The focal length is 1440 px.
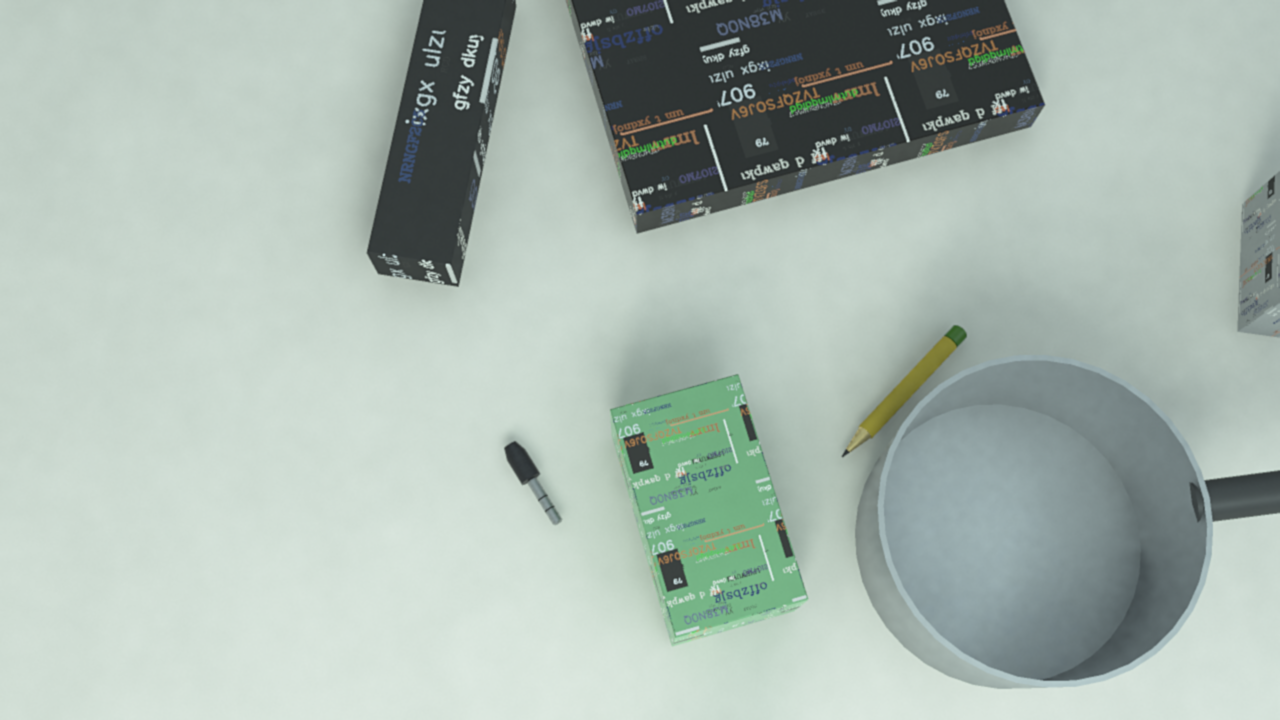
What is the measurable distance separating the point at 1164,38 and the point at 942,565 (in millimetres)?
367

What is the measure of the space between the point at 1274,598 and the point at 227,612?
59.1 cm

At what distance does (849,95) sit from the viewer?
0.854 m

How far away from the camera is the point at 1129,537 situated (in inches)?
32.18

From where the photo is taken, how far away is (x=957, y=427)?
83.3 centimetres

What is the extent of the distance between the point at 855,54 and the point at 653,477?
0.961 ft

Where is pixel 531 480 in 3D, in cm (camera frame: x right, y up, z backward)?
(-6.2, -6.9, -81.9)

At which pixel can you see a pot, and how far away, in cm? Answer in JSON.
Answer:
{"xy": [1041, 525], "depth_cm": 81.9}

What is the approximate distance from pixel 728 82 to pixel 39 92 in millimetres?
426

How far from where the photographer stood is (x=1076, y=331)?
2.798 ft

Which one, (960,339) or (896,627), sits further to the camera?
(960,339)

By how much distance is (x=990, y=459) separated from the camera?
829 millimetres

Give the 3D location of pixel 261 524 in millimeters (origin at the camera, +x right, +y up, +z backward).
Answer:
(-216, -94, -821)

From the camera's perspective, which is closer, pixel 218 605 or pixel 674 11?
pixel 218 605

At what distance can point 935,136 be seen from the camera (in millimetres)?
852

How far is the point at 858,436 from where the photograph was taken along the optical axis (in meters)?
0.827

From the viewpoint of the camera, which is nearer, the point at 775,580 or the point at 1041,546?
the point at 775,580

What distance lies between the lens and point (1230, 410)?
2.758ft

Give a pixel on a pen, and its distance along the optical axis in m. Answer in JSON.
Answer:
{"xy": [907, 387], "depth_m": 0.833}
